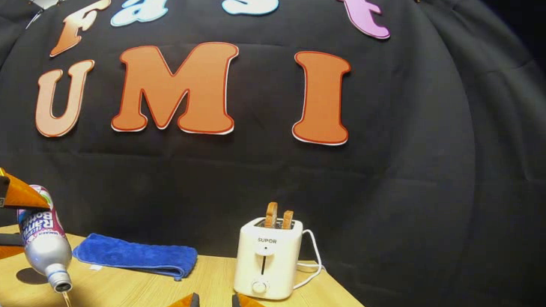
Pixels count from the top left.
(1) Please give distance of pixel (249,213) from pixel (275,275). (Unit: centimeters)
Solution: 25
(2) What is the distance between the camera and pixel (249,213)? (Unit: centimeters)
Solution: 63
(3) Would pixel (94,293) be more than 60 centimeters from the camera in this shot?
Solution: nope
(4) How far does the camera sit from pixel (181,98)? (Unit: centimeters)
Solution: 62
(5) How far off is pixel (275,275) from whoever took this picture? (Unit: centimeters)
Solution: 40
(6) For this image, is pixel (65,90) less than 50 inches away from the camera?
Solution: yep
